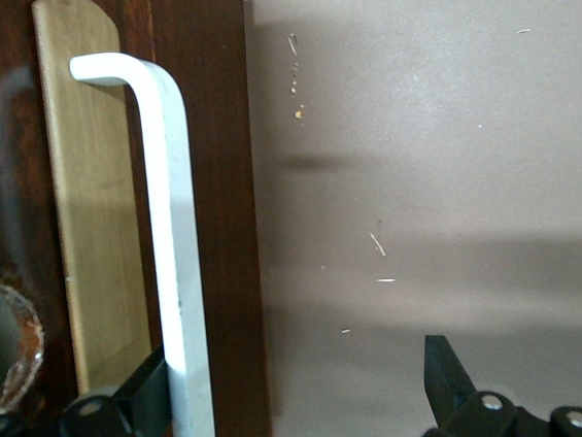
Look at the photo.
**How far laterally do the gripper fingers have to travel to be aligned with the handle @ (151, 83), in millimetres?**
left: 44 millimetres

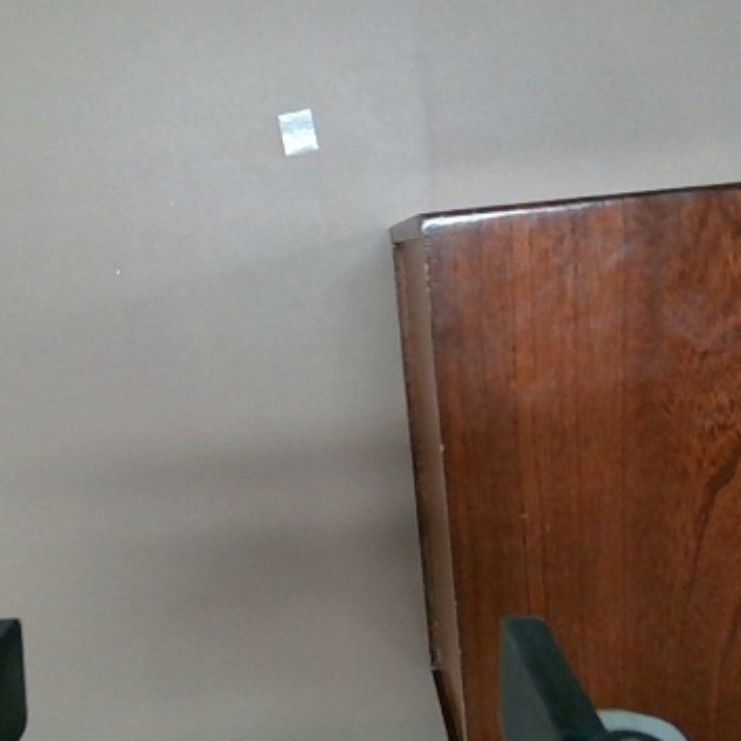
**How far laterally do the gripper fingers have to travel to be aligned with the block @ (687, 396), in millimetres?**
right: 190 millimetres

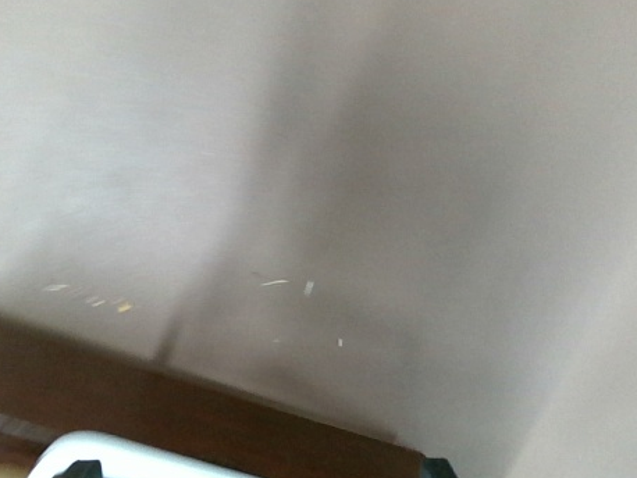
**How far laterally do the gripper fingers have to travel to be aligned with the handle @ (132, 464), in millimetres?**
left: 54 millimetres

